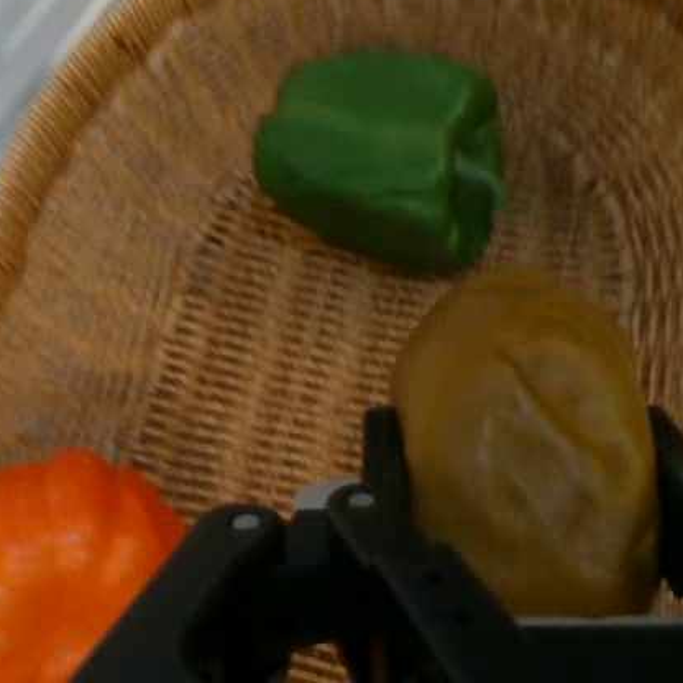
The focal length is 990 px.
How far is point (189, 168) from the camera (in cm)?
40.8
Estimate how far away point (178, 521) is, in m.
0.319
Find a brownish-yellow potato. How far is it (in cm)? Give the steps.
Pixel: (529, 444)
Opposite edges: (404, 452), (652, 435)
Size in pixels = sqrt((652 - 404)**2 + (452 - 435)**2) = 249 px
Physical size ~ 3.9 cm
Depth = focal length * physical size / size in pixels = 990 * 3.9 / 249 = 15.5 cm
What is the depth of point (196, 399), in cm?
37.5
